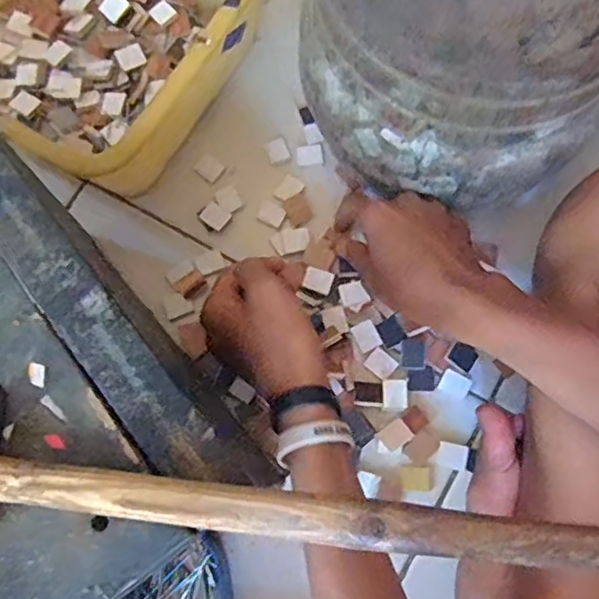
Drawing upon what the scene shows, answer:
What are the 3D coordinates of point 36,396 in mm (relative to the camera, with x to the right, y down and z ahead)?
(-128, 48, 301)

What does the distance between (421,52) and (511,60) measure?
47mm

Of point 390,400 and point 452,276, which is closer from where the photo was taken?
point 452,276

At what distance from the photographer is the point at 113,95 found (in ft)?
1.822

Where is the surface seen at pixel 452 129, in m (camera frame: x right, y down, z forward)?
(0.098, -0.107, 0.399)

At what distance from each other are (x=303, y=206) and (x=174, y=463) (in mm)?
305

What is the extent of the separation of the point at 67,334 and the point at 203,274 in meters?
0.222

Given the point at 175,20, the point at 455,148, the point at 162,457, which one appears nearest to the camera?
the point at 162,457

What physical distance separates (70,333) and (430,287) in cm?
23.2

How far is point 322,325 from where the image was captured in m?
0.504

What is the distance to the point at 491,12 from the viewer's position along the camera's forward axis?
0.971 ft

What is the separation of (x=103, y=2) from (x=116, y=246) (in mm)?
219

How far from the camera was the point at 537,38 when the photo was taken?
306 millimetres

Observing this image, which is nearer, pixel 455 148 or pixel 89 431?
pixel 89 431

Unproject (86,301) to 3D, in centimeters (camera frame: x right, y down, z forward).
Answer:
(-10.7, 0.2, 31.5)

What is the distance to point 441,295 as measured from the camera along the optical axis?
1.355 ft

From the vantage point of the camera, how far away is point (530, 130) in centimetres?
39.7

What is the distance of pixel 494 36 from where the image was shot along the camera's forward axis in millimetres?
310

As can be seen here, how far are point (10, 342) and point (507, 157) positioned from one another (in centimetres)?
32.7

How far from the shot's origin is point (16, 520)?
0.285 metres

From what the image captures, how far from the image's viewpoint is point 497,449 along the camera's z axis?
421 mm

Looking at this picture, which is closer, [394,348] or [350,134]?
[350,134]

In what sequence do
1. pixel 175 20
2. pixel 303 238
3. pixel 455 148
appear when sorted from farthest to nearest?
pixel 175 20
pixel 303 238
pixel 455 148
